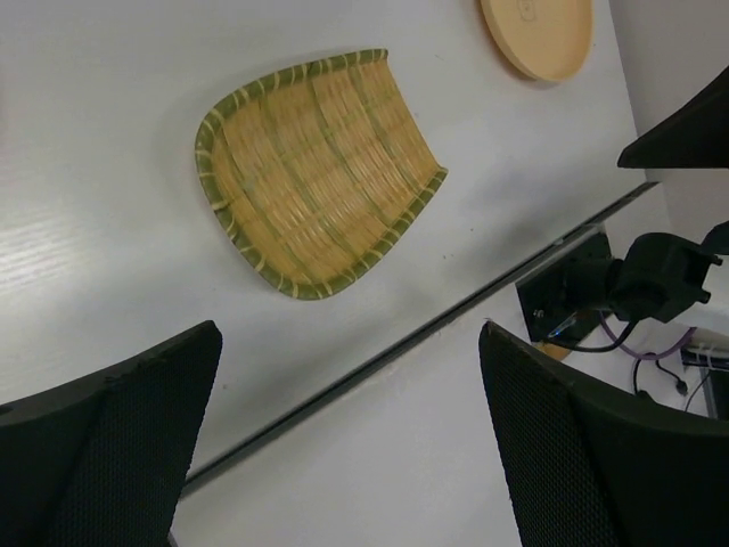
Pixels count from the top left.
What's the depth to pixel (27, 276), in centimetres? Its depth is about 27.6 centimetres.
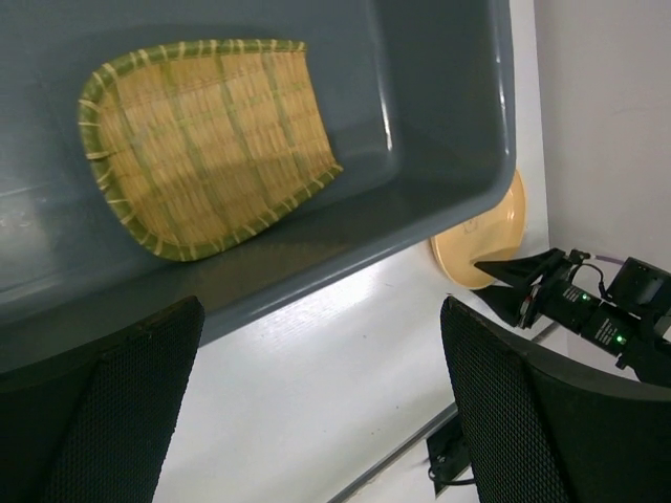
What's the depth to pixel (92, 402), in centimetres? Its depth is about 8.2 centimetres.
